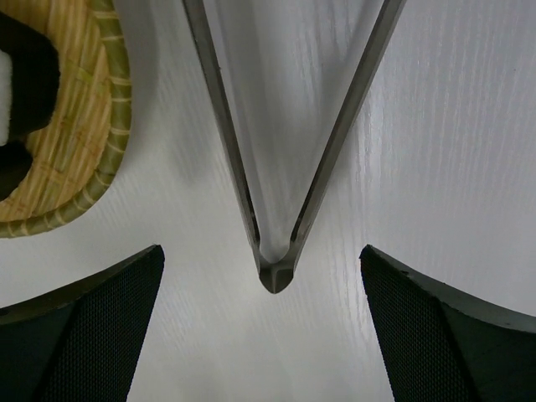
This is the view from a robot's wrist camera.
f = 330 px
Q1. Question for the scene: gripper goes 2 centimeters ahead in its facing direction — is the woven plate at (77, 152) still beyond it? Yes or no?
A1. Yes

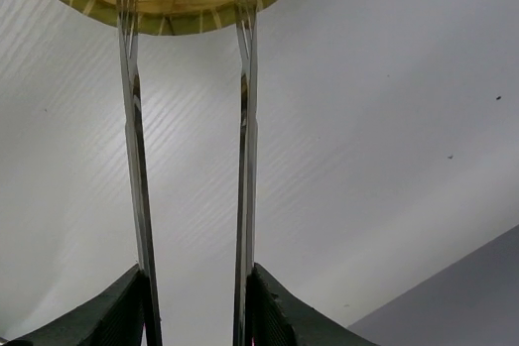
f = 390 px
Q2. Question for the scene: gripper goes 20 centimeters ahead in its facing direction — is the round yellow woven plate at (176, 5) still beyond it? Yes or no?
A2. No

